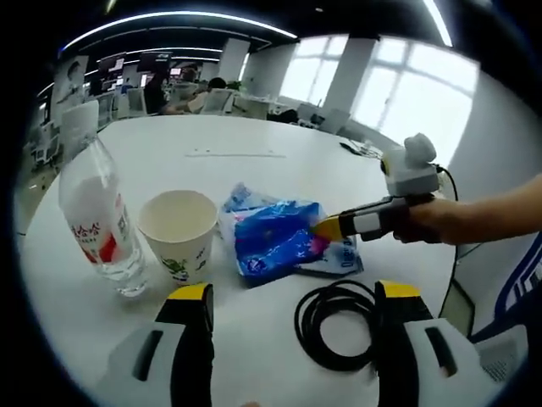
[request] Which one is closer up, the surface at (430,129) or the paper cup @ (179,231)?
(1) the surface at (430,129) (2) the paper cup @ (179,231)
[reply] (2) the paper cup @ (179,231)
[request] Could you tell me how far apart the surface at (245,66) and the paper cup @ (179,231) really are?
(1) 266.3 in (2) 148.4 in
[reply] (1) 266.3 in
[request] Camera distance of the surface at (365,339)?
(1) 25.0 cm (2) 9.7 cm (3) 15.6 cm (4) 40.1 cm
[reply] (3) 15.6 cm
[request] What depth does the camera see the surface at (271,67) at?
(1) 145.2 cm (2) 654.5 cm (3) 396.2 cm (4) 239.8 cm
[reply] (3) 396.2 cm
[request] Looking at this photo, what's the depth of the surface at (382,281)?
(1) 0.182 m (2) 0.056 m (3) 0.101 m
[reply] (3) 0.101 m
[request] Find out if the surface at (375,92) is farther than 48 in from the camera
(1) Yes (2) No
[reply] (1) Yes
